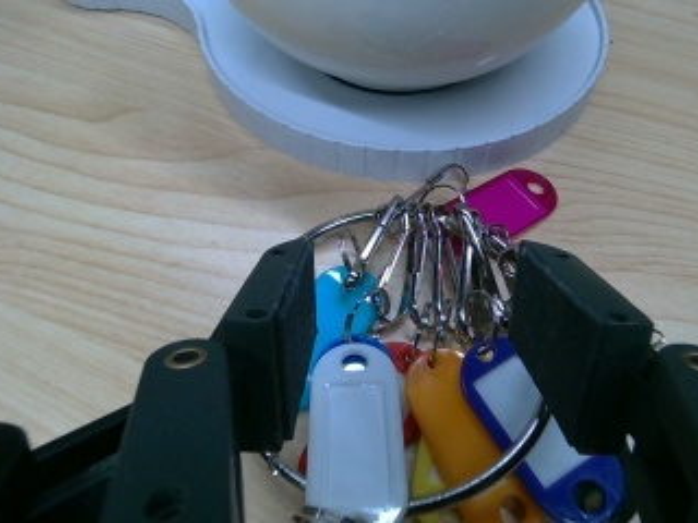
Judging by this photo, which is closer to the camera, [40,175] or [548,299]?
[548,299]

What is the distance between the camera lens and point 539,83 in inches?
6.74

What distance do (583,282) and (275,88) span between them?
133 millimetres

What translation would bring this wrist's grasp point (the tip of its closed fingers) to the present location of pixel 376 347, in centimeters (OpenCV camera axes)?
(-0.8, 1.6, 1.3)

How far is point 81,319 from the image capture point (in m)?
0.144

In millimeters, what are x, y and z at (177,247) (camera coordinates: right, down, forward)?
(-55, -5, 156)

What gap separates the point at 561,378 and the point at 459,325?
0.052m

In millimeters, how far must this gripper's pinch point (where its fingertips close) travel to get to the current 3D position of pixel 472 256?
33

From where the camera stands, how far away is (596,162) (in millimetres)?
169

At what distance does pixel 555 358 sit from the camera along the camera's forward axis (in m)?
0.082

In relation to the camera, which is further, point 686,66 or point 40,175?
point 686,66

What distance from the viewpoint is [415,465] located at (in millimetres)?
115

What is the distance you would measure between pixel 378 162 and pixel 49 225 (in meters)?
0.111

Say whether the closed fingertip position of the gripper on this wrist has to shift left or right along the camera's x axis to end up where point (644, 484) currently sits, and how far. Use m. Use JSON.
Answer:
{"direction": "right", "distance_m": 0.027}

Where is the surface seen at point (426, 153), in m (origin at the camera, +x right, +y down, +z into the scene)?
(0.026, -0.036, 0.156)

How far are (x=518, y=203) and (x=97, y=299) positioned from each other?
136 millimetres

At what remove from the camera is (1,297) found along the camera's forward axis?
0.488 ft

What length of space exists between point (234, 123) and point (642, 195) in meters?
0.152

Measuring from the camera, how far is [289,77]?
0.580 ft

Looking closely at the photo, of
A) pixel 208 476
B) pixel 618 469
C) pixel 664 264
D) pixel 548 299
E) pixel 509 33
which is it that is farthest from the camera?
pixel 664 264

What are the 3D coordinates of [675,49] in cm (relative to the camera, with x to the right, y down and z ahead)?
(14.6, -9.5, 20.2)

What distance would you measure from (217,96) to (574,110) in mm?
138

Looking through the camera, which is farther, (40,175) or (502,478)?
(40,175)

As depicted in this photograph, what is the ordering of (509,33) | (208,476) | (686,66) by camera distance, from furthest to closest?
(686,66)
(509,33)
(208,476)

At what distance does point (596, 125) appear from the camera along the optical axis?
0.587 ft

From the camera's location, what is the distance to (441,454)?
11.1cm

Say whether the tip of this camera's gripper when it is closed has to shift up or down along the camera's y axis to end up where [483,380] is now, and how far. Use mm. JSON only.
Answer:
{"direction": "down", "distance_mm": 23}
